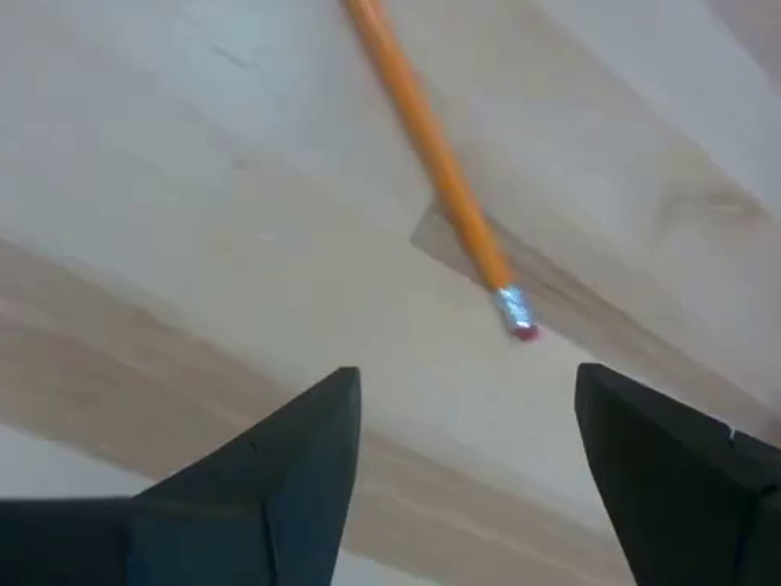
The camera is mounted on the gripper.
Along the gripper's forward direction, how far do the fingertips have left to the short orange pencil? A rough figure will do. roughly 7 centimeters
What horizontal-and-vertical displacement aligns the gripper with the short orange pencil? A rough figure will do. left 1 centimeter, up 5 centimeters
